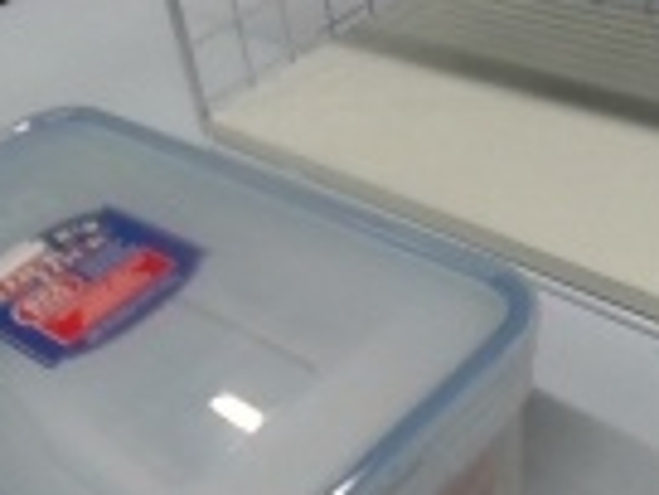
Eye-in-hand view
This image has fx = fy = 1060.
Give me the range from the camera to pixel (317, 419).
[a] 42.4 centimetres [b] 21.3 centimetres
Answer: [b]
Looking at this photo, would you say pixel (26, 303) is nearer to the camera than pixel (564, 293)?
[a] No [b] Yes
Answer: [b]
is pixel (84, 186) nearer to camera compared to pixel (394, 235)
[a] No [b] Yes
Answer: [a]
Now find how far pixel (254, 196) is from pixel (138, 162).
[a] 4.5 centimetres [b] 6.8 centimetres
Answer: [a]
